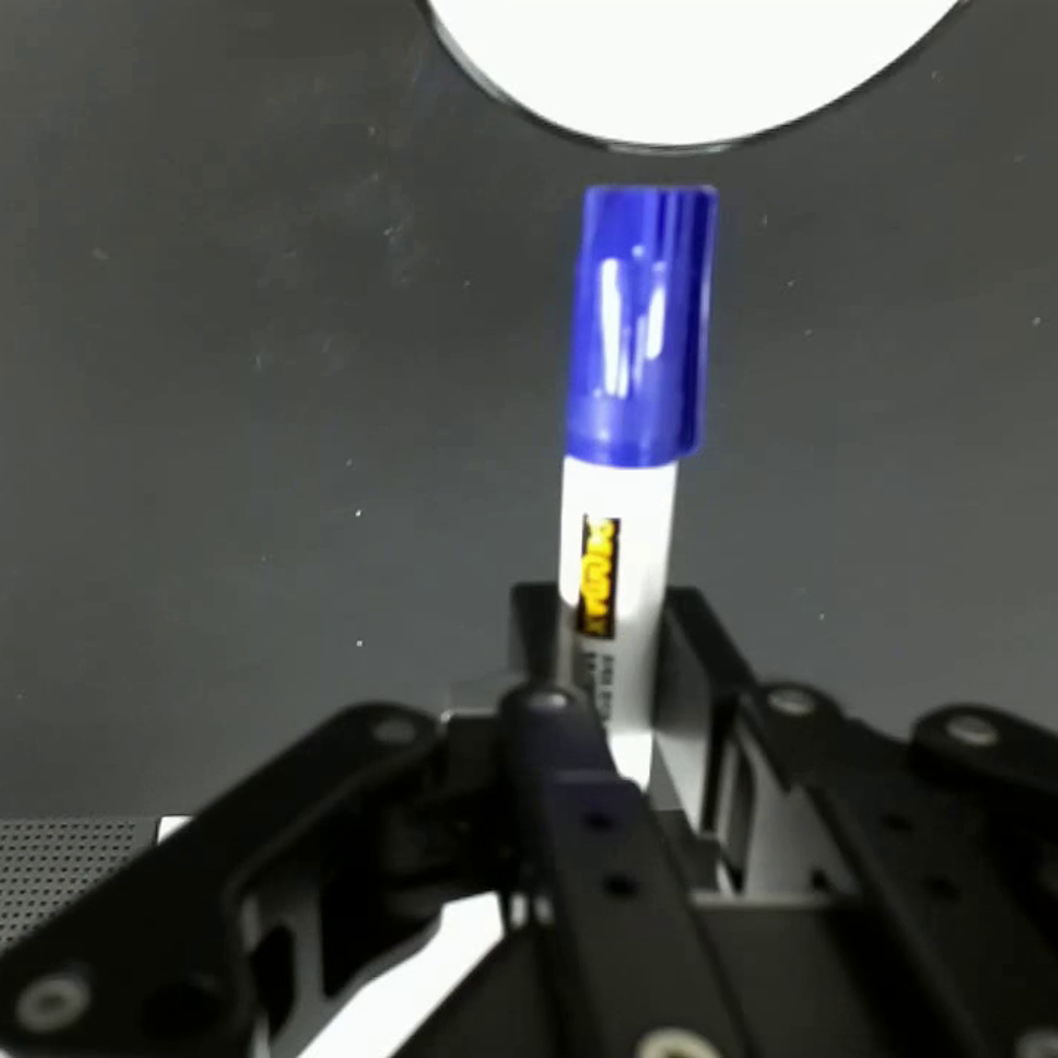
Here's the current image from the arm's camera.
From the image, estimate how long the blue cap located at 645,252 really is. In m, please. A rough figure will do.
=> 0.04 m
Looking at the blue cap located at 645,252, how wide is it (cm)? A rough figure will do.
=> 2 cm
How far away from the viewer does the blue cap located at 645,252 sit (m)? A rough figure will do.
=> 0.14 m
